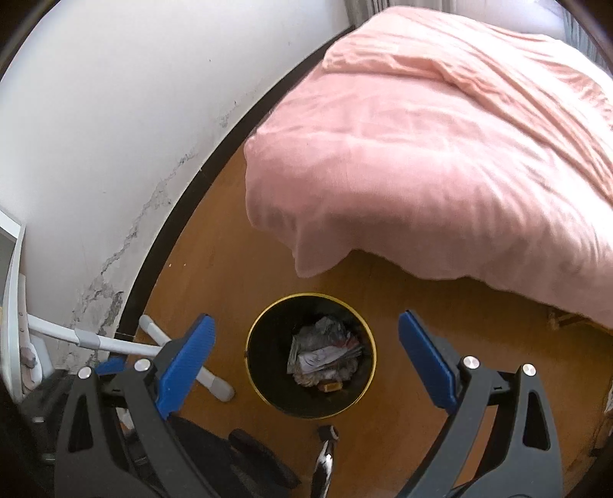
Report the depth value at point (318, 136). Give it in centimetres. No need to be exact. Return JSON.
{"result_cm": 34}
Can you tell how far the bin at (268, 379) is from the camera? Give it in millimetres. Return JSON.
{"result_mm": 443}
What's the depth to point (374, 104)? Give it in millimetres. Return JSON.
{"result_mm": 372}
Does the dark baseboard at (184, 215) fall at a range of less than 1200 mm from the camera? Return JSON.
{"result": true}
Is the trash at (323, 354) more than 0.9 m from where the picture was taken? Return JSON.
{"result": false}
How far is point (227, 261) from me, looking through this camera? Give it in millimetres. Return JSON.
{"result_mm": 796}
